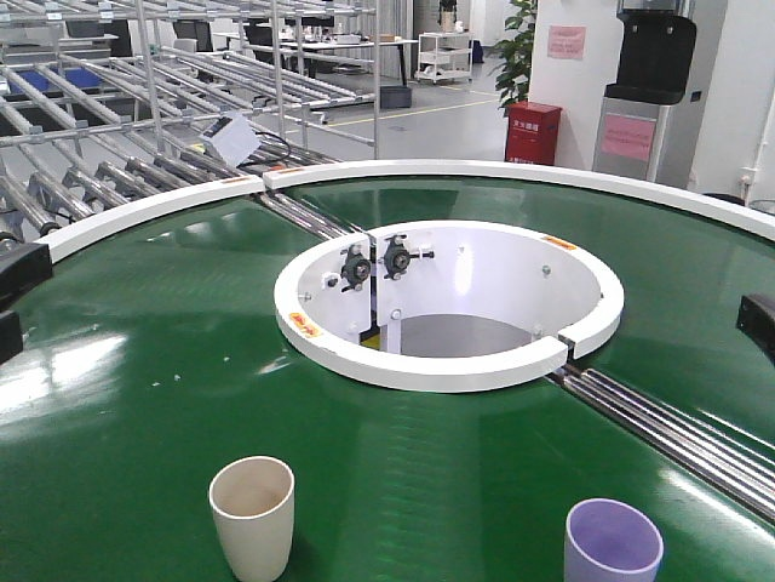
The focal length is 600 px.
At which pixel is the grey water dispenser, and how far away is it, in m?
(650, 125), 3.284 m
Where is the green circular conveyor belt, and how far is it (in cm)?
(138, 366), 93.6 cm
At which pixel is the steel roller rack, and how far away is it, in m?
(145, 97), 2.380 m
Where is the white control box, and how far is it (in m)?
(233, 142), 2.078 m
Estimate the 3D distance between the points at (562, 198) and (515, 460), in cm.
117.2
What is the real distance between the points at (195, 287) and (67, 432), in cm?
43.2
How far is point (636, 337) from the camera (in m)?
1.01
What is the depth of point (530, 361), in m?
0.87
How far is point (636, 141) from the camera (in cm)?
329.3
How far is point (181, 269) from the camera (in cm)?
124.0
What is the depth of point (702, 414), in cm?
82.4
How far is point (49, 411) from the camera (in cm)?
82.6
